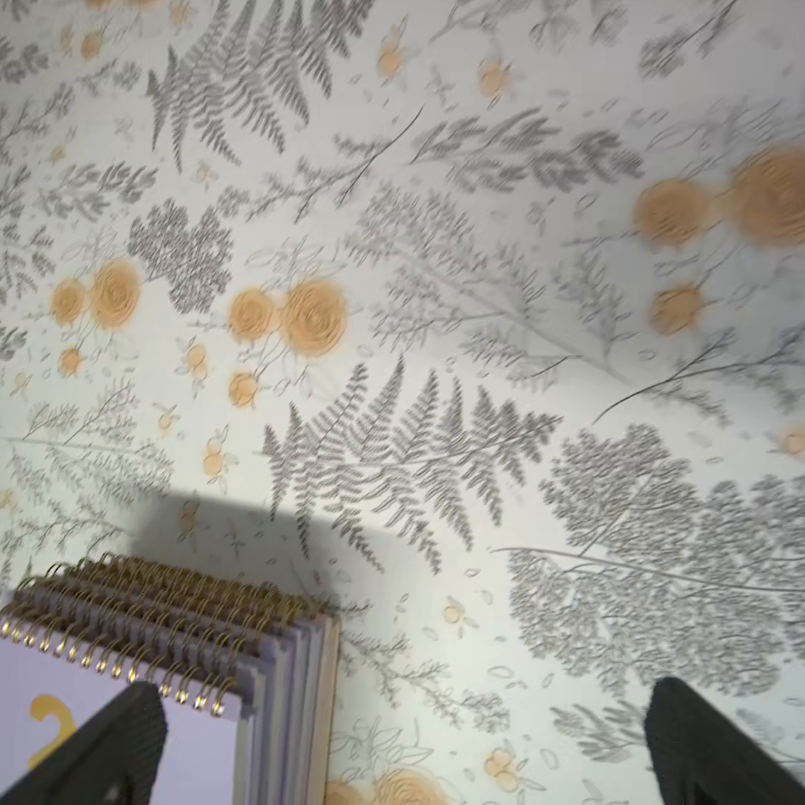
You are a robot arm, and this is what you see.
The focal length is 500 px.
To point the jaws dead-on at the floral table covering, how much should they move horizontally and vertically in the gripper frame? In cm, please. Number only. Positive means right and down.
[7.0, -2.8]
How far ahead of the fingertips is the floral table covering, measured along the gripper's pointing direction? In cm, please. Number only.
16.1
